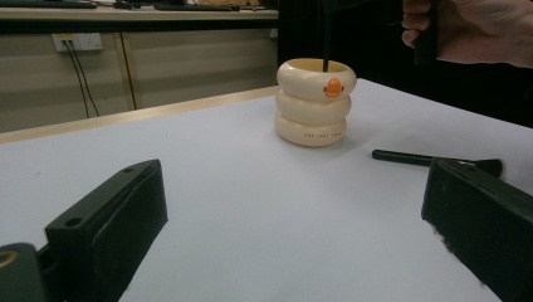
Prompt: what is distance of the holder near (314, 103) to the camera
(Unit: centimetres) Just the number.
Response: 33.5

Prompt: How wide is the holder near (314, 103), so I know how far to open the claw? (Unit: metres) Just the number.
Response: 0.098

